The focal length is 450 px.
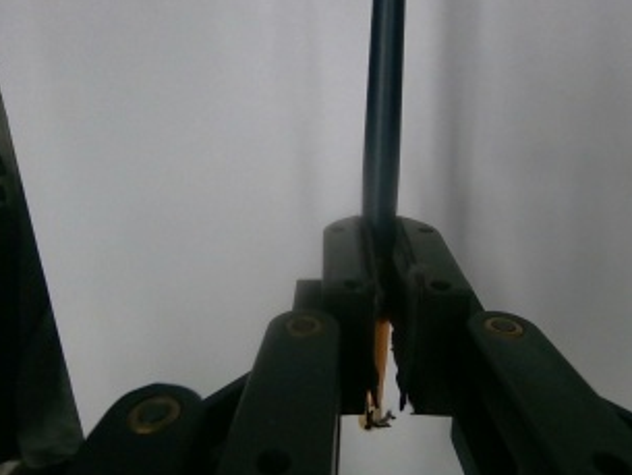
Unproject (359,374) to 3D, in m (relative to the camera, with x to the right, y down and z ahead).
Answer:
(0.008, 0.024, 0.078)

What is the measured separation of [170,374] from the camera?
7.58 inches

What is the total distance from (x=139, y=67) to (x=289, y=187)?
0.075 meters

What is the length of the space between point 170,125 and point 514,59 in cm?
13.2

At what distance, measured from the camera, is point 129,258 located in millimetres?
189

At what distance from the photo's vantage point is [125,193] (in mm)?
186

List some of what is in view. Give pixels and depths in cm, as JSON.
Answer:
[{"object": "white table sheet", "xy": [568, 144], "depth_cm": 16.0}, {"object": "dark pencil", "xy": [384, 102], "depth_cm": 8.2}]

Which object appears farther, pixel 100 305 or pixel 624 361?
pixel 100 305

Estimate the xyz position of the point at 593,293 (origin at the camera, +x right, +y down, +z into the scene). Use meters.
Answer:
(0.104, 0.021, 0.164)

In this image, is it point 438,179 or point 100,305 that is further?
point 100,305

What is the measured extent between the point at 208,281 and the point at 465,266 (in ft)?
0.334

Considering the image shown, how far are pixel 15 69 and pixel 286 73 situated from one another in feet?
0.364

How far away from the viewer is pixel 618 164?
0.158 m

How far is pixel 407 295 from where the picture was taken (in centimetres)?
7.9

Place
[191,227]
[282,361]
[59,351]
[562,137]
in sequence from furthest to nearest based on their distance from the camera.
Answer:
[59,351] > [191,227] > [562,137] > [282,361]

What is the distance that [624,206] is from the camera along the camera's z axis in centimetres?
15.9

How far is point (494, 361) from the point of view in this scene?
6.3 cm

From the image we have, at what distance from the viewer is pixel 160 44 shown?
17.6 cm
